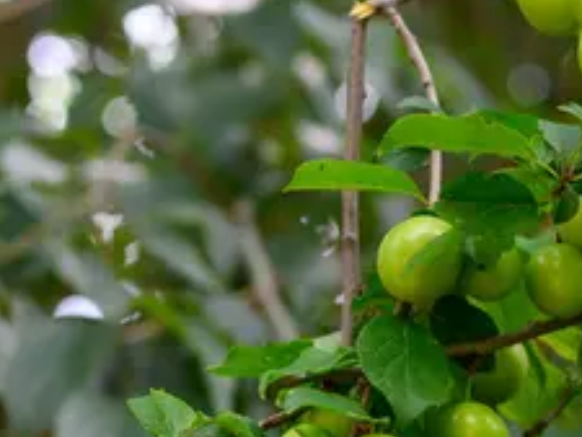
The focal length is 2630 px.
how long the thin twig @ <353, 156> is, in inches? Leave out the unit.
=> 4.1
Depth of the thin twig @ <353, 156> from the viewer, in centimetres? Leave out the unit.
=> 83.8
